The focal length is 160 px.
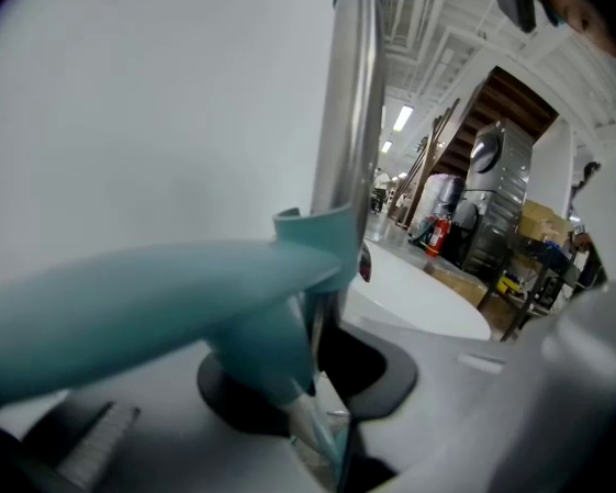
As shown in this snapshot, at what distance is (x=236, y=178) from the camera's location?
0.651ft

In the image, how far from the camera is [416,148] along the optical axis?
137.15 inches

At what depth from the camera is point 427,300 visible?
1.095ft

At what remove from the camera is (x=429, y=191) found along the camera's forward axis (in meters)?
2.14

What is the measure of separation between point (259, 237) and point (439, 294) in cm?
50.0

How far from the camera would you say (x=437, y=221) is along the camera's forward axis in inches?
58.71

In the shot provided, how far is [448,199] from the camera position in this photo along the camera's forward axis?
6.018 feet

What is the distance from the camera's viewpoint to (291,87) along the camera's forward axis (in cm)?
20.8

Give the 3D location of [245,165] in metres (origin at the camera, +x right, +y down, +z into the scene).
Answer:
(-0.086, -0.112, 0.203)

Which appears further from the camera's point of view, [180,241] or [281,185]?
[281,185]

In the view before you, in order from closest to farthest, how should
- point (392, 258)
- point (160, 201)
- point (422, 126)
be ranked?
point (160, 201) < point (392, 258) < point (422, 126)

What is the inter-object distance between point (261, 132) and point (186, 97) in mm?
126

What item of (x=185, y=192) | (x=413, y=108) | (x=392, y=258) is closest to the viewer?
(x=185, y=192)

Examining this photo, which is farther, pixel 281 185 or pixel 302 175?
pixel 302 175

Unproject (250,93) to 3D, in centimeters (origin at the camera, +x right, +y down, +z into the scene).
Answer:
(-6.9, -18.9, 14.9)

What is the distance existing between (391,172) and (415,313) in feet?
16.62

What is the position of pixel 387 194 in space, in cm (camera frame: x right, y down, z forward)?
(228.8, -144.9, 439.8)

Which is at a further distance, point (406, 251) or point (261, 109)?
point (406, 251)

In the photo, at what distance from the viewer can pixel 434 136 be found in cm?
225.5

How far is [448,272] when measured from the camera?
1215mm

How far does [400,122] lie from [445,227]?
2.85 m

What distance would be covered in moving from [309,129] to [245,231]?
273 millimetres

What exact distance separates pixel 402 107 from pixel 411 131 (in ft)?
2.93
